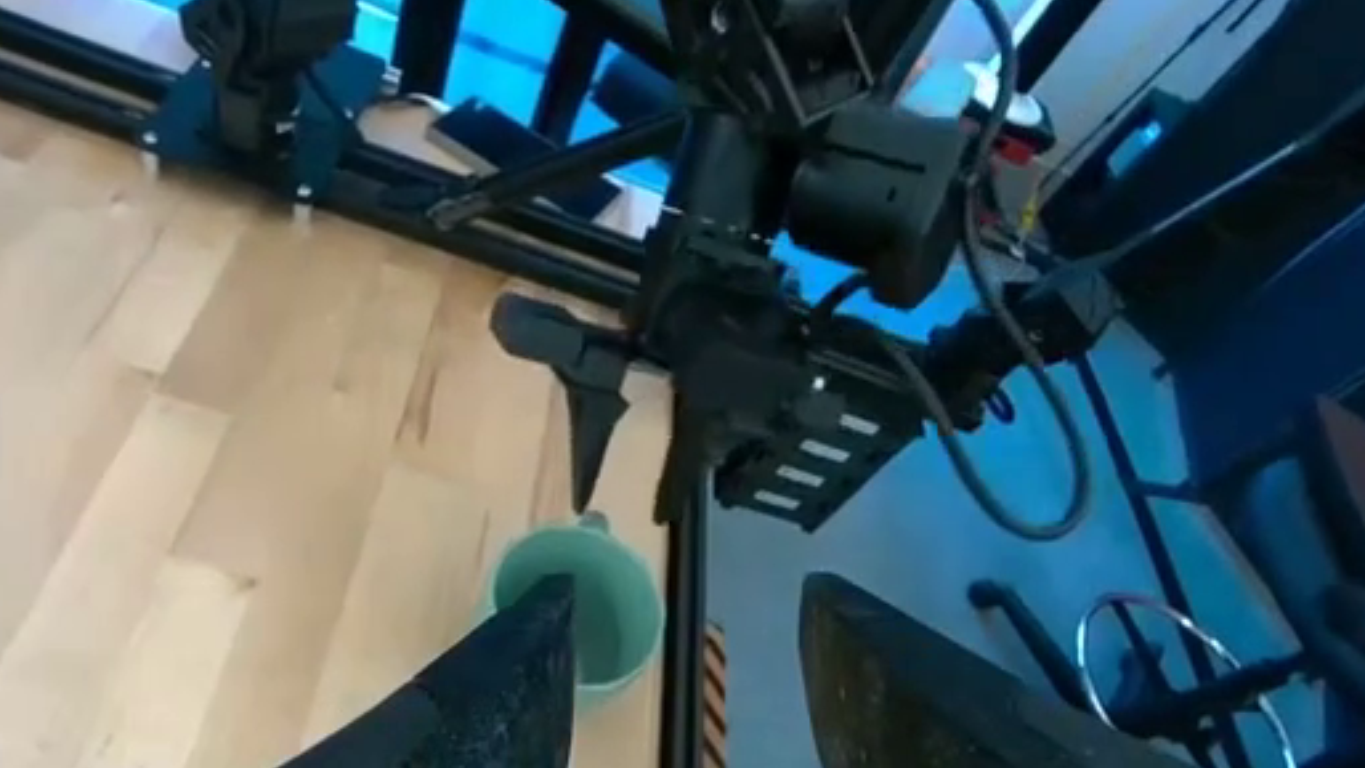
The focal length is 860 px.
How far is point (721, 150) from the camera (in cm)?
38.7
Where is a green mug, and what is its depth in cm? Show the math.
Location: (617, 596)
Opposite edges: (515, 542), (641, 668)
Apparent span = sqrt((641 - 515)**2 + (668 - 542)**2) = 178 px
Physical span ~ 9.6 cm
Distance = focal length * physical span / apparent span = 860 * 9.6 / 178 = 46.4 cm
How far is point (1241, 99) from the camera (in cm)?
244.4
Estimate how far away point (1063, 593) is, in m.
1.904
